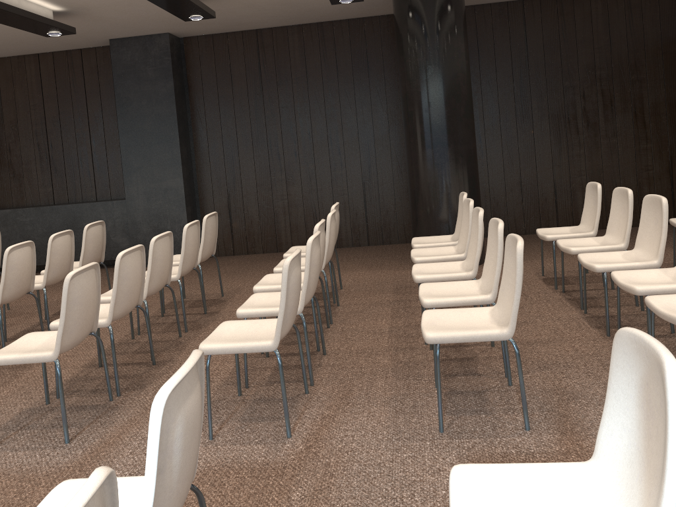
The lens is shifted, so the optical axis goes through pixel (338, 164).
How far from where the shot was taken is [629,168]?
302 inches

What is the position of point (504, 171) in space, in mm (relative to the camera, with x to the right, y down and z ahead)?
(2256, 97, 7862)

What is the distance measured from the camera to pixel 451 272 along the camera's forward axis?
4.20 metres

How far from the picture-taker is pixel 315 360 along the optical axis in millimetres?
3953

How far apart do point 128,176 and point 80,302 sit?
16.3ft

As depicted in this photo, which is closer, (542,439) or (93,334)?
(542,439)

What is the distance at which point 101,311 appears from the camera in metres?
3.97

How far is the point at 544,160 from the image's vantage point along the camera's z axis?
778 cm

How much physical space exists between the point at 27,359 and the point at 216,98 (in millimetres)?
5435

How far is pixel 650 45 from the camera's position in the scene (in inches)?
299

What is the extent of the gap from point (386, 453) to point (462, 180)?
12.7 ft

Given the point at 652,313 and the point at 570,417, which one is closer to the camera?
the point at 570,417

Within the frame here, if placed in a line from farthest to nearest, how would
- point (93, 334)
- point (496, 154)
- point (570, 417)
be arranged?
point (496, 154)
point (93, 334)
point (570, 417)

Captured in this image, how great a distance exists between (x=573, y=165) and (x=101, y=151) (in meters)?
6.61

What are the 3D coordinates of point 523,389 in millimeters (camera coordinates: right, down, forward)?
(896, 1089, 2791)

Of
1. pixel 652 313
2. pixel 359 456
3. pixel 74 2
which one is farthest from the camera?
pixel 74 2

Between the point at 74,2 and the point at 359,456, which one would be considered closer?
the point at 359,456

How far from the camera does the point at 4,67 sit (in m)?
8.46

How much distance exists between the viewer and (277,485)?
8.27 ft

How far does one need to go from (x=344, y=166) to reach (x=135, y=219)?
9.71 feet

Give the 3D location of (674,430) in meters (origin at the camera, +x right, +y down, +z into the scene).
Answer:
(0.74, 0.58, 1.27)

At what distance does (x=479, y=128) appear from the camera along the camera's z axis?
785 centimetres

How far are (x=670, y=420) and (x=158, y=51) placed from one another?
298 inches
